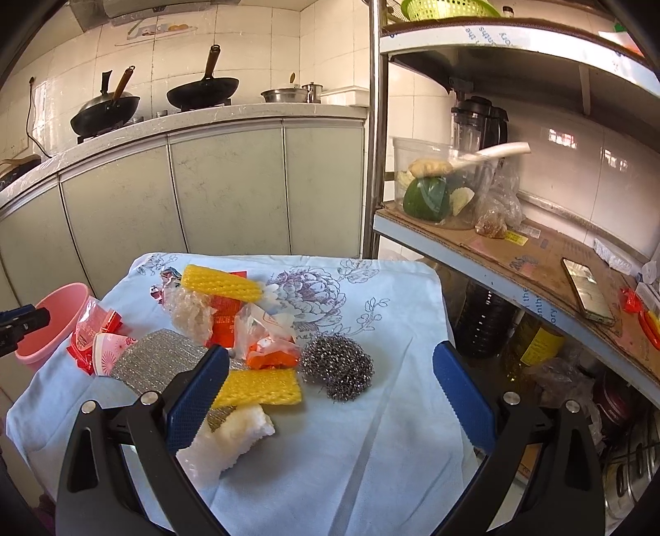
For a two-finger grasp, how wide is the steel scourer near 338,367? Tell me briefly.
The span of the steel scourer near 338,367 from edge to edge is 2.6 in.
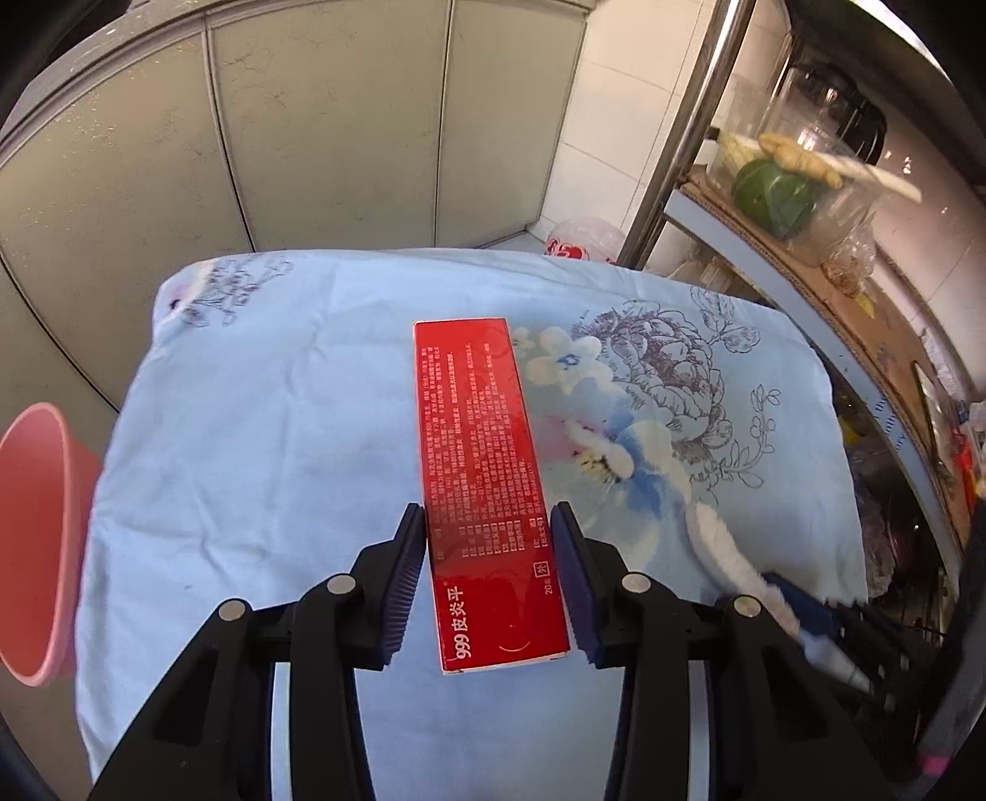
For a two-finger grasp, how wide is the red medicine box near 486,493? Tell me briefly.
The span of the red medicine box near 486,493 from edge to edge is 1.6 in.
